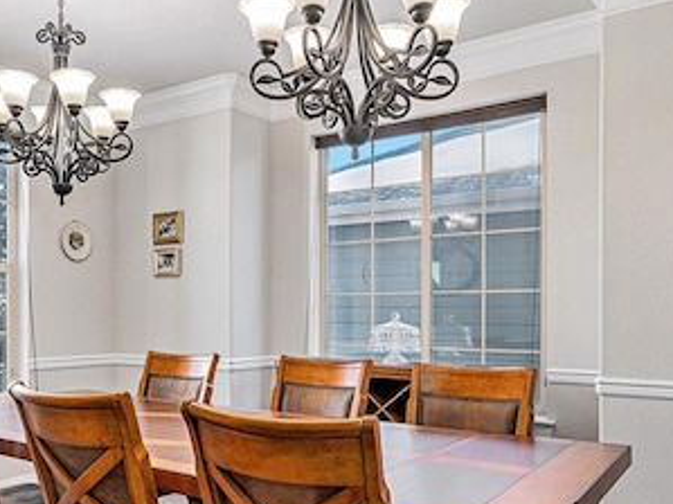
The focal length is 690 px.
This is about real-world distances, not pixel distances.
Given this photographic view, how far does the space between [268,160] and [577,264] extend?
6.76 ft

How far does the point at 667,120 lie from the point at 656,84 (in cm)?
17

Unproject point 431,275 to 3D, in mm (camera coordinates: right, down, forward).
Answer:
(535, 154, 4225)

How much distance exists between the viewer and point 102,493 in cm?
165

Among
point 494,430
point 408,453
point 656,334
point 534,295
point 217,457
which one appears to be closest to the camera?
point 217,457

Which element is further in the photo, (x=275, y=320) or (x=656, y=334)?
(x=275, y=320)

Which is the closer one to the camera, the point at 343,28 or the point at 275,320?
the point at 343,28

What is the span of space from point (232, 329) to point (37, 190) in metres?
1.52

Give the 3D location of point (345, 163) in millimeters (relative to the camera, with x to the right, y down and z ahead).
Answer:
(34, -556, 4609)

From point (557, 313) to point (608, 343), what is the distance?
53 centimetres

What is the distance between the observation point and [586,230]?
3.76 m

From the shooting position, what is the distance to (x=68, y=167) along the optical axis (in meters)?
2.81

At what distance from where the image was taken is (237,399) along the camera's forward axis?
4.36m

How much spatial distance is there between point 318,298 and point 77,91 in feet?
7.60

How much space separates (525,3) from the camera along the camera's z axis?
3626 mm

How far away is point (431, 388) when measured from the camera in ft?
8.88

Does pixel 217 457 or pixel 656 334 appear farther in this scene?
pixel 656 334

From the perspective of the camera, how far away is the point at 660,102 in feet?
10.7

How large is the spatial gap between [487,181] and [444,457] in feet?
7.83

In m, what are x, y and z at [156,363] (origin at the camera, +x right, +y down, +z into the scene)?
(-0.90, 0.56, 3.33)

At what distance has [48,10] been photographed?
3304 millimetres

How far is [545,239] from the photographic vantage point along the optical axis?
12.7ft

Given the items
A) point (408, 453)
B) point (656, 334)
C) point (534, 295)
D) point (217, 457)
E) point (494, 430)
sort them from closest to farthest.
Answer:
point (217, 457) → point (408, 453) → point (494, 430) → point (656, 334) → point (534, 295)
